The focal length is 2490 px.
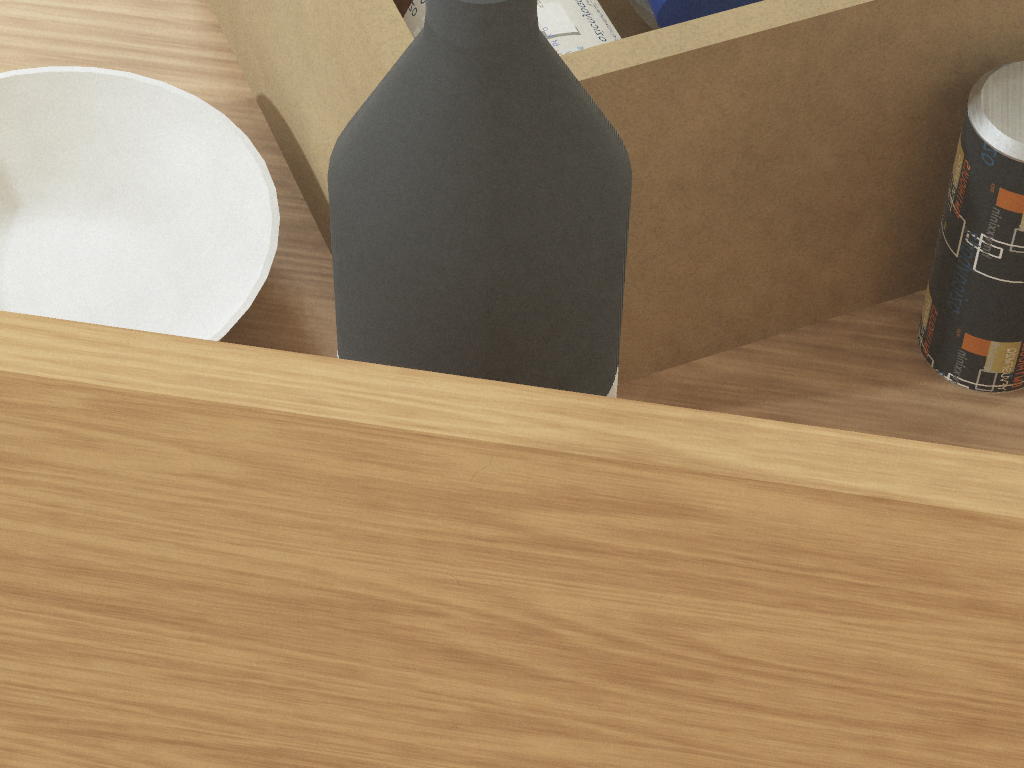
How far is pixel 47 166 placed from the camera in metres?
1.024

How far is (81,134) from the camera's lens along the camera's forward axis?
3.363 feet

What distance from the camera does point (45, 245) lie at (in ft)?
3.302

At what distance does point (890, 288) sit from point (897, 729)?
32.3cm

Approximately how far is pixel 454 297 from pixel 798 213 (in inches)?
10.77

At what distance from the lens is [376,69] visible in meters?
0.850

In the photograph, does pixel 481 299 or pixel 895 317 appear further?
pixel 895 317

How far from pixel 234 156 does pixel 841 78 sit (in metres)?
0.256

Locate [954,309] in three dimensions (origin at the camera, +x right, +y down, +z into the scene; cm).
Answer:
(16.7, -2.8, 94.0)

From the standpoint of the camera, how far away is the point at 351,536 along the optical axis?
0.677 meters

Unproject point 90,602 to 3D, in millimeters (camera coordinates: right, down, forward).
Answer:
(-123, 64, 725)

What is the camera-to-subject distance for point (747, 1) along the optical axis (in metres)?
1.032

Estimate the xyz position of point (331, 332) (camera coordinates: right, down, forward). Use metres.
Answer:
(-0.071, -0.020, 0.985)

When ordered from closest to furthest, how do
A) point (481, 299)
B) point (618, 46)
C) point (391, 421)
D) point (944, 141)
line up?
point (391, 421) < point (481, 299) < point (618, 46) < point (944, 141)

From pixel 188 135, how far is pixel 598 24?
173 mm

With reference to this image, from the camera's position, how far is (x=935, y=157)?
3.089 ft

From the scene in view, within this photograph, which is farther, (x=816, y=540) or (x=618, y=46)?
(x=618, y=46)

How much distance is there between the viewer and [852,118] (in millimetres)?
905

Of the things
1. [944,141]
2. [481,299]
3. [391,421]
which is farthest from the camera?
[944,141]

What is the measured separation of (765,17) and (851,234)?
0.131m

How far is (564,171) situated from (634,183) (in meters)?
0.200

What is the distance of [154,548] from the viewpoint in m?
0.698

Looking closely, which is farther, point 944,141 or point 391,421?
point 944,141
